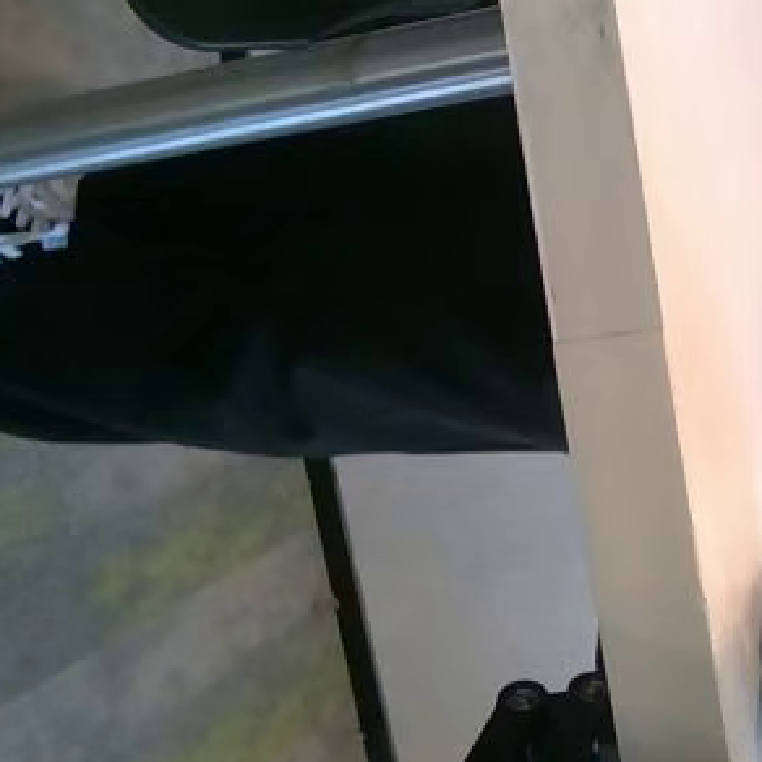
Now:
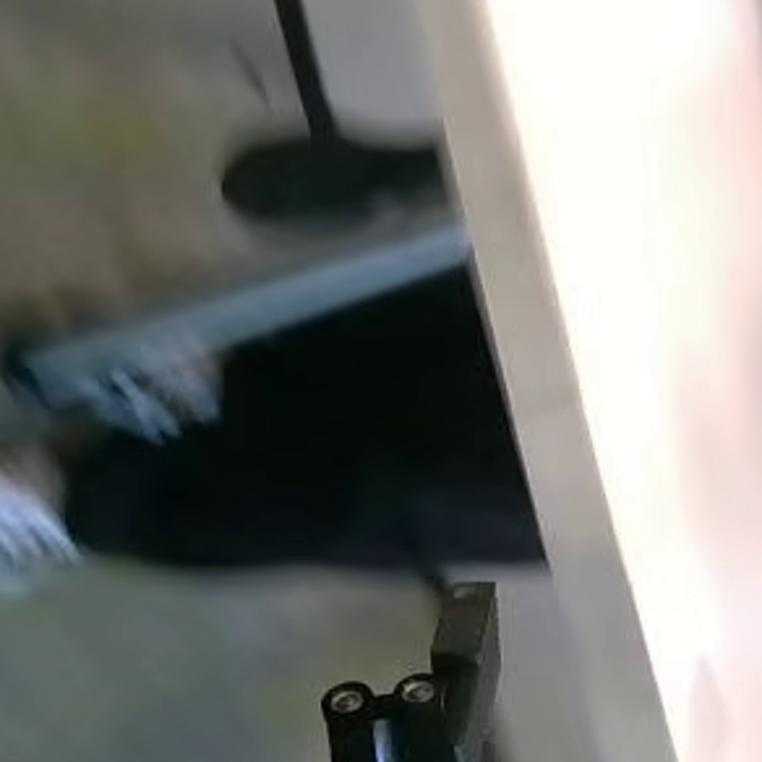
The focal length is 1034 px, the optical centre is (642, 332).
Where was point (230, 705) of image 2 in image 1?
[81, 578]
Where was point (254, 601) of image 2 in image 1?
[112, 470]
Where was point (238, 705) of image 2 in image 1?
[89, 579]
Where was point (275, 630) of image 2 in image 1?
[134, 502]
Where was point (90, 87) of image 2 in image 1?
out of view
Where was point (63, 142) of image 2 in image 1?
out of view
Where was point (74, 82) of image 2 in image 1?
out of view
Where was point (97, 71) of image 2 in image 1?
out of view
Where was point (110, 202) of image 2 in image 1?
out of view
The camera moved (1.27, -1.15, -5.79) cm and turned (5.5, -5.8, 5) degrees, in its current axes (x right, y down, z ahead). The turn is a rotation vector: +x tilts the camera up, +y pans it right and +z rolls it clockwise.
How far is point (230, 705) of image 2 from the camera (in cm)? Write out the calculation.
Same point in image 1: (81, 578)
Lens distortion: small
Without the rotation = (81, 578) rotated by (-5.5, 5.8, -5) degrees = (223, 714)
Shift in y = 714 - 705 = 9 px, too small to triangulate
Depth by eye ~ 113.1 cm
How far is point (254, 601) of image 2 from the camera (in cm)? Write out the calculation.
Same point in image 1: (112, 470)
Lens distortion: small
Without the rotation = (112, 470) rotated by (-5.5, 5.8, -5) degrees = (247, 604)
Shift in x = 247 - 254 = -7 px, too small to triangulate
Depth by eye ~ 120.4 cm
